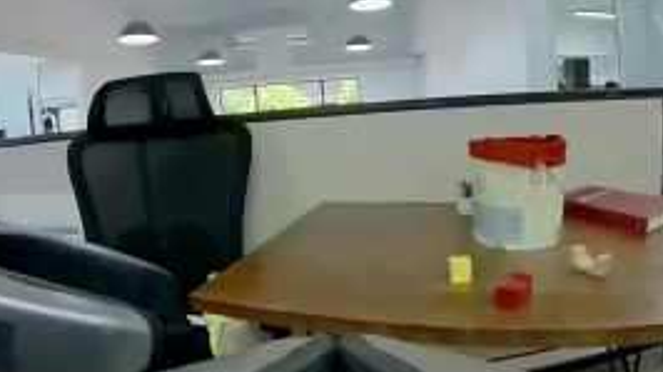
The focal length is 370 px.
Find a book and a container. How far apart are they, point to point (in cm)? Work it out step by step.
Book: pixel (621, 210), depth ≈ 66.2 cm
Container: pixel (514, 183), depth ≈ 62.5 cm
Difference in the image plane ≈ 27.9 cm
Depth difference = 66.2 − 62.5 = 3.7 cm
Straight-line distance = √(difference in the image plane² + depth difference²) = √(27.9² + 3.7²) = 28.1 cm
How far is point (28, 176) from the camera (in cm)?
104.0
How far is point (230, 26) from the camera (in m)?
5.687
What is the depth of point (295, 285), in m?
0.579
